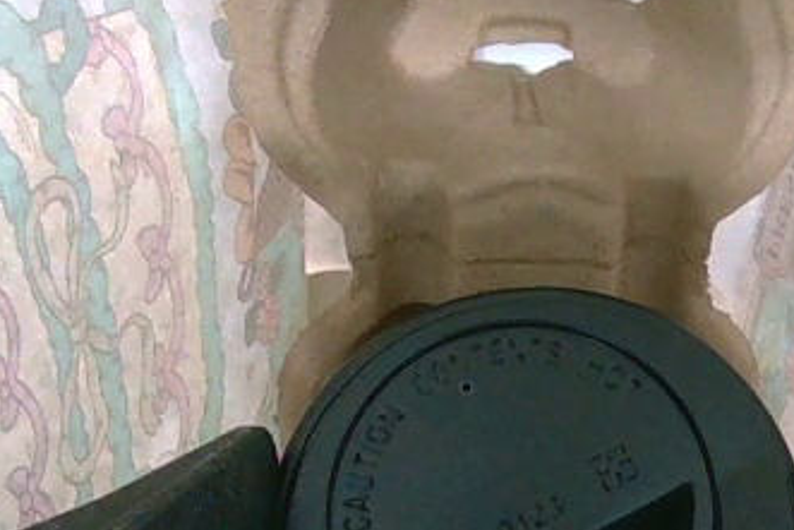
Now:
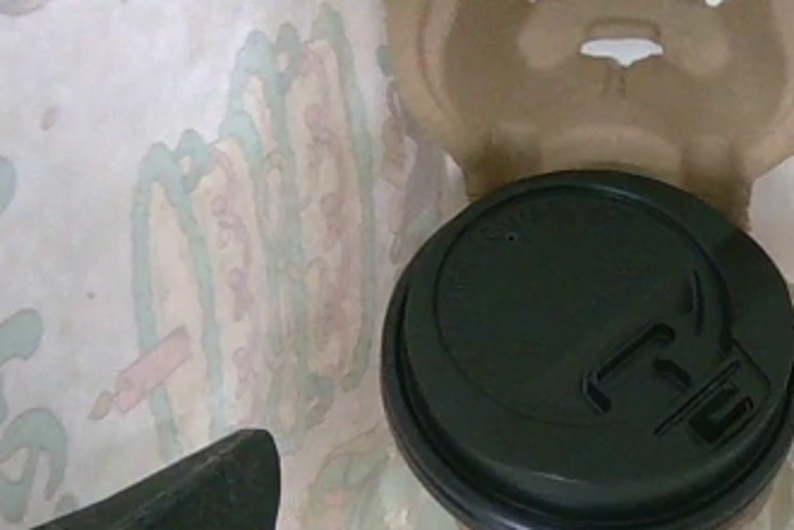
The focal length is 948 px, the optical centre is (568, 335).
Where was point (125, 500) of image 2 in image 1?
on the gripper
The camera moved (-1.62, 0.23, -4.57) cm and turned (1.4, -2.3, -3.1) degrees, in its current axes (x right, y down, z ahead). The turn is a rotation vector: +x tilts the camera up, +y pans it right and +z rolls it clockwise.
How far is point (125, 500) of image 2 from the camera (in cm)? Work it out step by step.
Match in image 1: it moves with the camera, so can't triangulate
Estimated depth ≈ 11.0 cm
